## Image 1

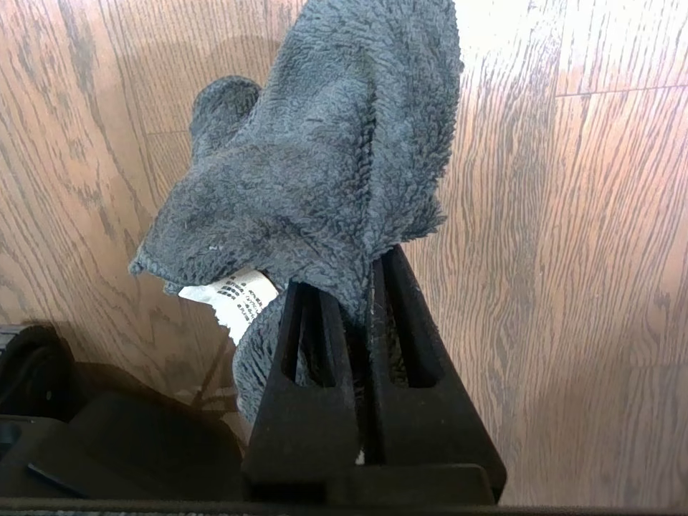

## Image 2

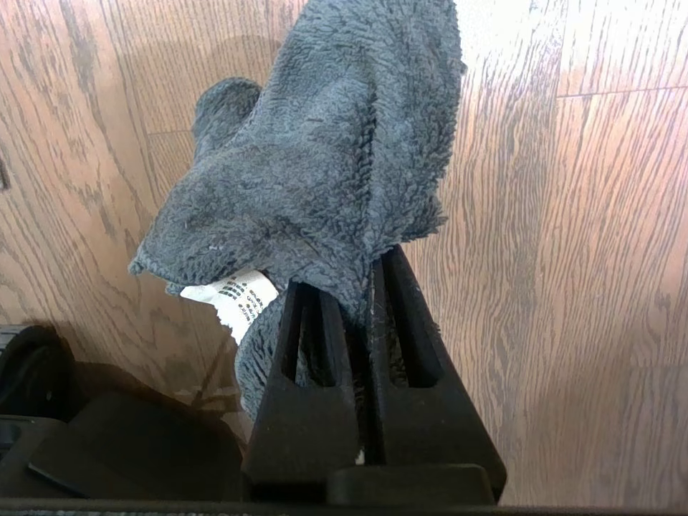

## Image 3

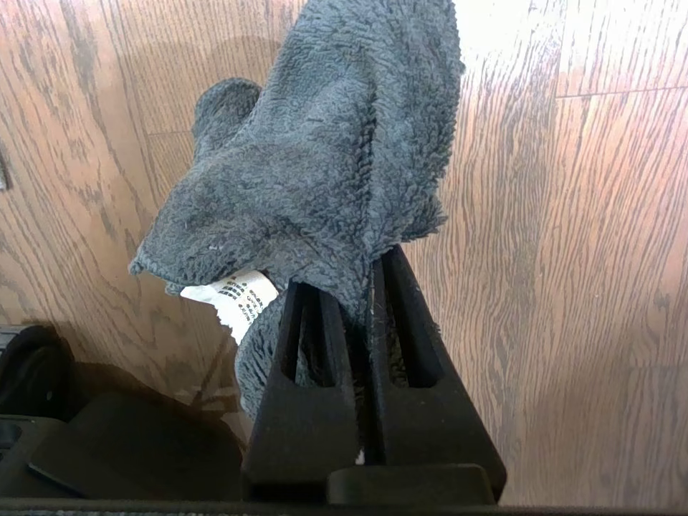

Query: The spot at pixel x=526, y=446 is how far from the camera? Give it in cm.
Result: Somewhere near 55.5 cm.
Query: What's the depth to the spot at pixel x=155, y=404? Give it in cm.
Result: Depth: 52.3 cm.
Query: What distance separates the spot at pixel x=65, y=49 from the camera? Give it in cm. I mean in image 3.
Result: It's about 37.2 cm away.
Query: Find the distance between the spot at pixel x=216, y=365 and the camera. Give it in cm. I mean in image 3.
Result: Approximately 50.4 cm.
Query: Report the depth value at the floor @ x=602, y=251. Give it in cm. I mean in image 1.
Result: 45.8 cm, roughly.
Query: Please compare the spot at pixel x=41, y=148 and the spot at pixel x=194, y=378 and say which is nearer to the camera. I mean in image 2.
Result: Looks like the spot at pixel x=41, y=148.
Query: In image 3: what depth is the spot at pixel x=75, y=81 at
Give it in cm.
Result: Maybe 38.2 cm.
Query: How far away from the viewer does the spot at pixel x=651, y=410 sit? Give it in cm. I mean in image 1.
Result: 53.8 cm, roughly.
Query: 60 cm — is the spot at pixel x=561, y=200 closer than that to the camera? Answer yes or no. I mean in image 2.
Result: Yes
